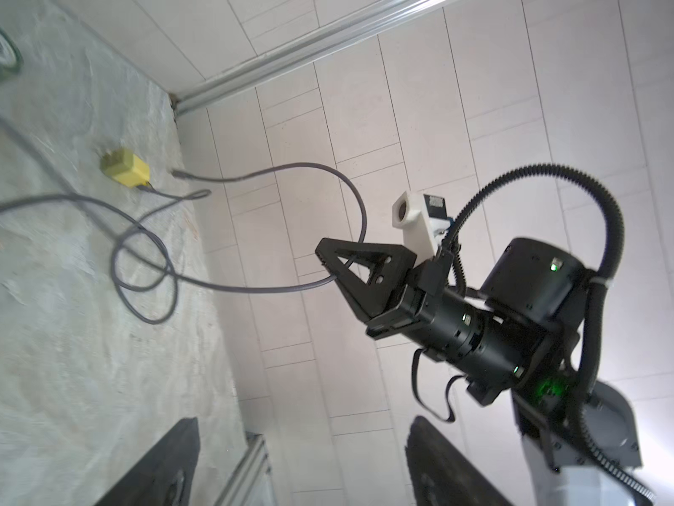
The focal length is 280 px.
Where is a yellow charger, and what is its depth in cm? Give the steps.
Position in the image: (124, 167)
Edge pixels: (118, 182), (134, 154)
Span in the image = √((134 - 118)² + (182 - 154)²) = 32 px
True span ≈ 4.3 cm
Distance = focal length · true span / span in the image = 280 · 4.3 / 32 = 37.6 cm
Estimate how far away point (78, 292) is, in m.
0.311
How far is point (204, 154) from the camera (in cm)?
63.3
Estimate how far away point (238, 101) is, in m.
0.613
